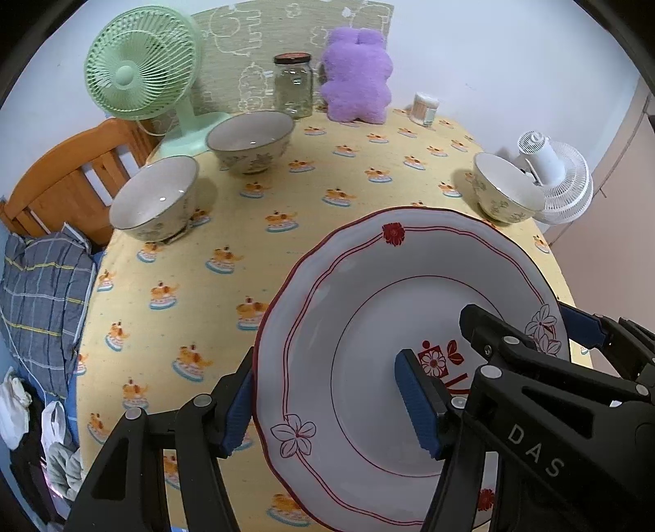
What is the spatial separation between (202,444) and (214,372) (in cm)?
17.6

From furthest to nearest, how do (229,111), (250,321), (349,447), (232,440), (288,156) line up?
(229,111), (288,156), (250,321), (349,447), (232,440)

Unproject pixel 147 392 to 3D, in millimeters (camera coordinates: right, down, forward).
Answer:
(-186, 108, 189)

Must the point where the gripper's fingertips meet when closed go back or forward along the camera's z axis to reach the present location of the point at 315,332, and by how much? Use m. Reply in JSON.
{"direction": "back", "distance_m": 0.019}

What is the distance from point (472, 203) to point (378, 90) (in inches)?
10.87

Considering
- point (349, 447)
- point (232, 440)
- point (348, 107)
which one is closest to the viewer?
point (232, 440)

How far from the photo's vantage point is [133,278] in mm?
246

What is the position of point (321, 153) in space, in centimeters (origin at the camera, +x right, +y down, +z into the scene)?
(-1.4, -21.3, 36.5)

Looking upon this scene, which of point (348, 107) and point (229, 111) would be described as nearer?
point (348, 107)

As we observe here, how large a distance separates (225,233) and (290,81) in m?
0.32

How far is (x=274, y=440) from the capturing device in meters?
0.09

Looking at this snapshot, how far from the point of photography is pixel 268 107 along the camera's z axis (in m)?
0.47

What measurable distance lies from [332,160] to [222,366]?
326 mm

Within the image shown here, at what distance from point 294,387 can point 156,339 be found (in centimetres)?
20.6

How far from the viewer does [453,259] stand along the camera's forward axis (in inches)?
5.08

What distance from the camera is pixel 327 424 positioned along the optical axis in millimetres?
103

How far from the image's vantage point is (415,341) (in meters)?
0.13

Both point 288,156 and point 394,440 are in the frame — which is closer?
point 394,440

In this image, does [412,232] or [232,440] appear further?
[412,232]

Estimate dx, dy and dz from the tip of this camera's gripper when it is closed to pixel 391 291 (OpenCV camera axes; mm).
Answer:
(33, -32, 0)

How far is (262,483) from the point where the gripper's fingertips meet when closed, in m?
0.15

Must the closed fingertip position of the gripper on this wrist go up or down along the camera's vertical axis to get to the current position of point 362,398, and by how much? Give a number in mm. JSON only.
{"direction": "down", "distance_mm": 21}

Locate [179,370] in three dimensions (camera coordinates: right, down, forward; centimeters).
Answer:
(-14.8, 8.3, 20.5)

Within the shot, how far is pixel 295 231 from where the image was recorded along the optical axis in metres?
0.29

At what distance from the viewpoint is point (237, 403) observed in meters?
0.08

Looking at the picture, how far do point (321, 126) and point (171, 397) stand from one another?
486 millimetres

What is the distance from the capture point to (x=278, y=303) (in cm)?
10.5
